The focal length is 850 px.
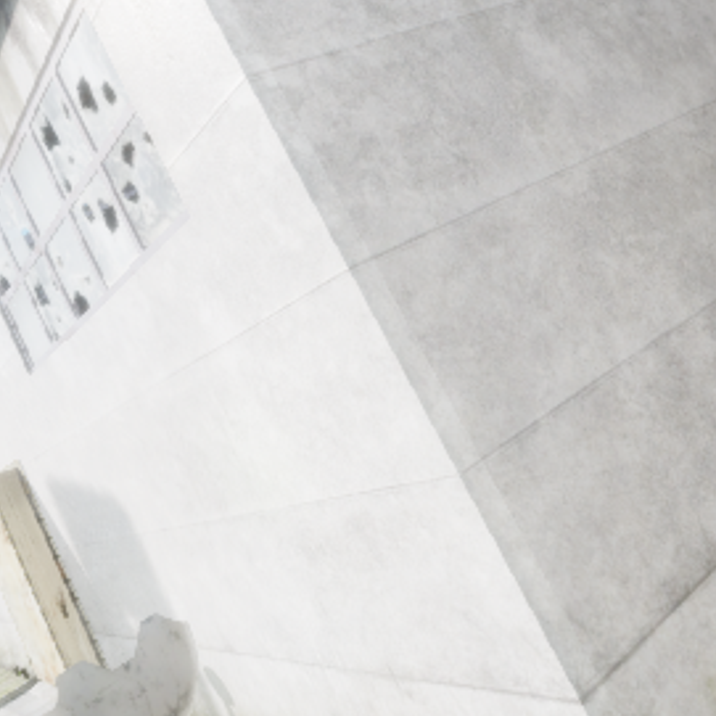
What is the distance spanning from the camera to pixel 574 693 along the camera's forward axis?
5287 millimetres

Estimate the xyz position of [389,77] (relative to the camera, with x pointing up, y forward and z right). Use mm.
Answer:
(1942, 5758, 203)

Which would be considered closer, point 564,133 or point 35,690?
point 564,133

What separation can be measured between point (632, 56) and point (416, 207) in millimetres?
2997

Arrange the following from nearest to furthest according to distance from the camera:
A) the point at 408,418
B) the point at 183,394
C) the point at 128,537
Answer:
the point at 408,418
the point at 183,394
the point at 128,537

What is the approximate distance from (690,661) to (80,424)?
6.66 m

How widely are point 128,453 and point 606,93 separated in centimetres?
580

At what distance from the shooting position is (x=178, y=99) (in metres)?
5.71

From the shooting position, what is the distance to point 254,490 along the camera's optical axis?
718 cm

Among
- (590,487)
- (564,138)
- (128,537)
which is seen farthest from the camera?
(128,537)

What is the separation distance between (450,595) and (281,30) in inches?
148

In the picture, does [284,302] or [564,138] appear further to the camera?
[564,138]

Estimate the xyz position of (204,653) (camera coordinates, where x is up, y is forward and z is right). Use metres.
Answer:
(-3.11, 9.51, -1.72)

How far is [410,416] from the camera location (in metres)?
5.31

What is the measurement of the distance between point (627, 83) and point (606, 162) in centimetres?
92

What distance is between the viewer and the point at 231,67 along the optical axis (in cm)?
515

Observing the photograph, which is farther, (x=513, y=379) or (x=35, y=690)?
(x=35, y=690)

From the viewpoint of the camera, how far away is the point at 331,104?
17.8 ft

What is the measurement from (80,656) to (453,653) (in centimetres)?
710

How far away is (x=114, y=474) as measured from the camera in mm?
9597

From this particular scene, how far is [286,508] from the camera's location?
6900mm

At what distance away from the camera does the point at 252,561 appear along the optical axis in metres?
7.74

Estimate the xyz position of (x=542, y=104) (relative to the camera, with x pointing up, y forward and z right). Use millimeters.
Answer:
(1939, 6535, 1350)
